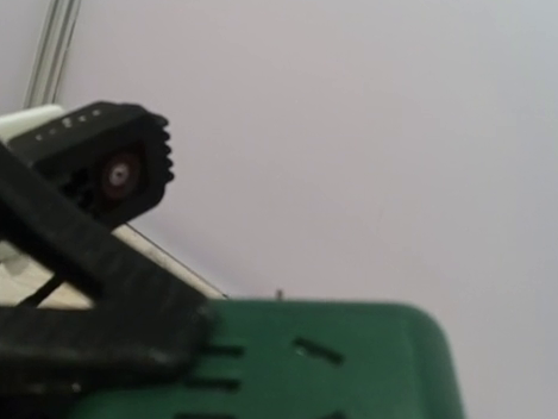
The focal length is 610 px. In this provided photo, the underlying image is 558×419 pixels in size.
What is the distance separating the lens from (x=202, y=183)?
0.748 m

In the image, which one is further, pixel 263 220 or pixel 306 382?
pixel 263 220

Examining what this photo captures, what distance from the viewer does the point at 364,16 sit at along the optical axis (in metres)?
0.616

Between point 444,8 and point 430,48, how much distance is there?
0.134 ft

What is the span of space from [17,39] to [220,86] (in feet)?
1.047

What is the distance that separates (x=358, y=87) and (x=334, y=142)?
0.210 ft

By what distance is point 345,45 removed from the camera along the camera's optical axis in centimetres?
63.1

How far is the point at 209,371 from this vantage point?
0.251 feet

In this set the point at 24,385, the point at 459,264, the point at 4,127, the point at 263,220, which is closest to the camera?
the point at 24,385

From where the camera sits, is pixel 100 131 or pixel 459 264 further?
pixel 459 264

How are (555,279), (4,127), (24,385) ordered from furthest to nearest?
1. (555,279)
2. (4,127)
3. (24,385)

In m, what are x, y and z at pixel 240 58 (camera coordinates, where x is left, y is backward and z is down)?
(0.044, -0.700, -0.176)

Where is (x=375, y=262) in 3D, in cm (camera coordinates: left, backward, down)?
(-10.3, -64.1, 5.6)

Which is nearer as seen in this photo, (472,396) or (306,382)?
(306,382)

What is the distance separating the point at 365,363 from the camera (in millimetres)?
78

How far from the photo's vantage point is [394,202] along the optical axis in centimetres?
62.3

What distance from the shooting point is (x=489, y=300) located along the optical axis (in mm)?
581

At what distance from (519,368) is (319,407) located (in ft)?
1.862

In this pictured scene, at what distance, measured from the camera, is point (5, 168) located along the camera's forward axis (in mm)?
97

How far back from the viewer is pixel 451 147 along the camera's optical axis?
1.922 ft

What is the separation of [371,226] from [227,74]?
0.249 metres

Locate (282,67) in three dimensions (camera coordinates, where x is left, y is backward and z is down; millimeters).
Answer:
(-5, -673, -159)

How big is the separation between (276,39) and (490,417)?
467 mm
